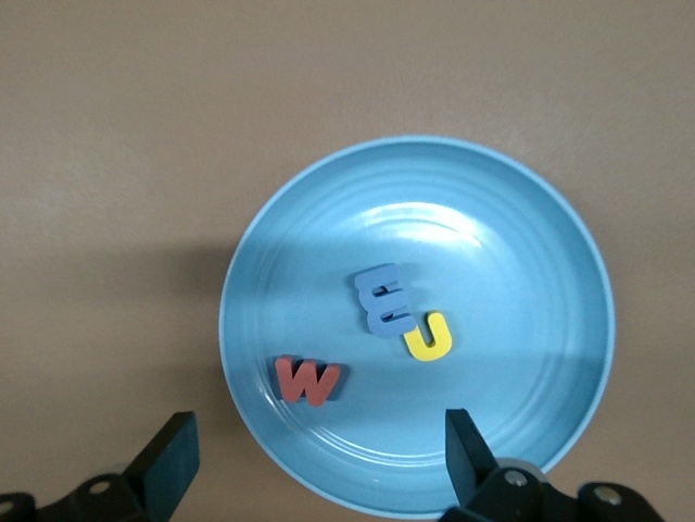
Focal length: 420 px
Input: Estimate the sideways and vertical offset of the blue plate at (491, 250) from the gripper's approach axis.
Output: right: 0.087 m, up: 0.059 m
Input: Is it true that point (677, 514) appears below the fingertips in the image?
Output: yes
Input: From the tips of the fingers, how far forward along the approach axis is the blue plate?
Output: 0.065 m
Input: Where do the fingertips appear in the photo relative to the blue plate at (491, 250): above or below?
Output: below
